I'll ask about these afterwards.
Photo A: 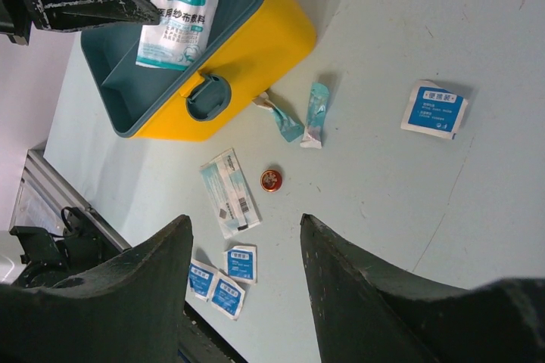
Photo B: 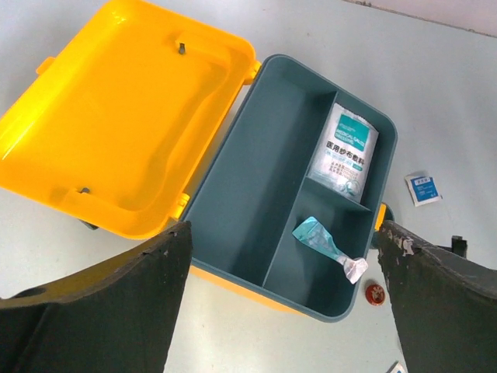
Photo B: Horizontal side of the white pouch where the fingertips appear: left
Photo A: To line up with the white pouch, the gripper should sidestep left.
